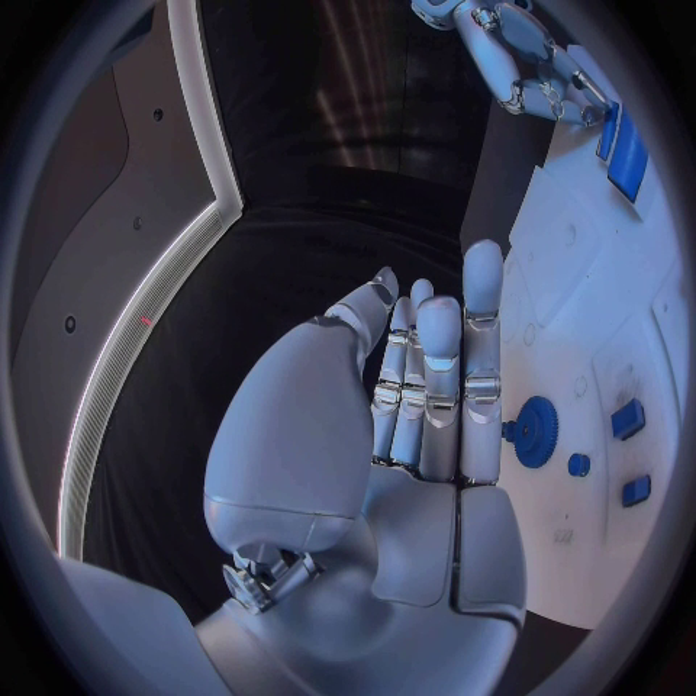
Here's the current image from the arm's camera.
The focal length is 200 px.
Need to know the nearer one: point (508, 350) or point (411, 234). Answer: Point (508, 350).
Need to know the nearer one: point (441, 258) or point (512, 277). Answer: Point (512, 277).
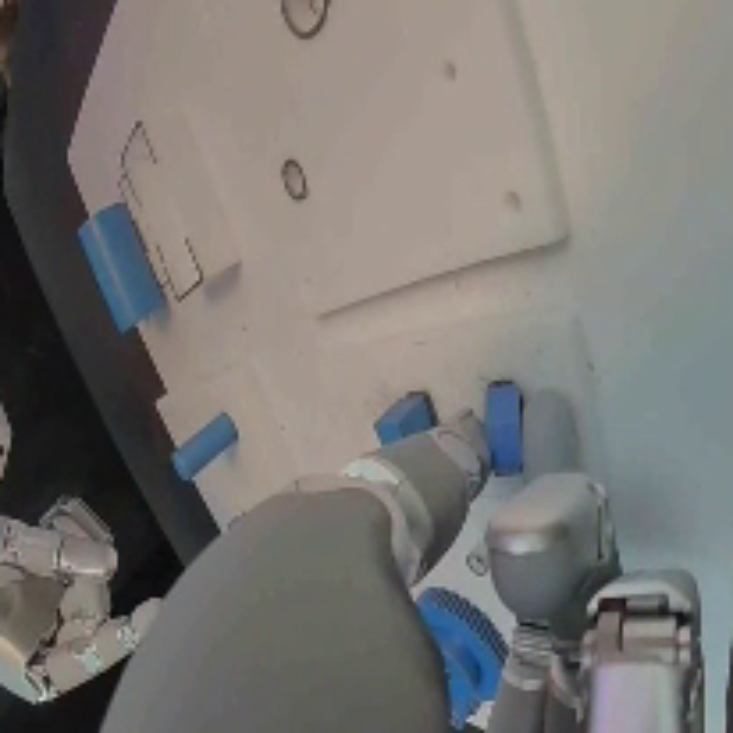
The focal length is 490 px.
Need to know the nearer one: point (193, 364) or point (354, 243). Answer: Point (354, 243).
Need to know the nearer one: point (101, 83) or point (332, 129). Answer: Point (332, 129).
